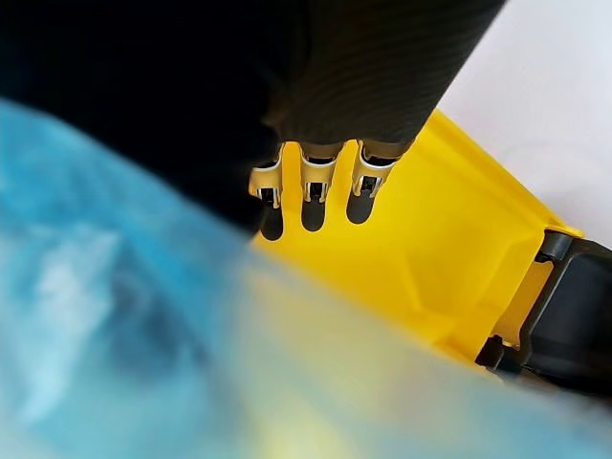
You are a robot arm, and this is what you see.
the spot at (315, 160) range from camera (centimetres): 10.8
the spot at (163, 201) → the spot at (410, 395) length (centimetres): 15.2
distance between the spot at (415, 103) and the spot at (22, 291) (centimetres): 13.1
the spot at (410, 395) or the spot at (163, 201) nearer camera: spot at (163, 201)
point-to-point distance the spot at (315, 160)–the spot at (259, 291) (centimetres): 7.4
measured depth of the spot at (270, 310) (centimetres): 14.7
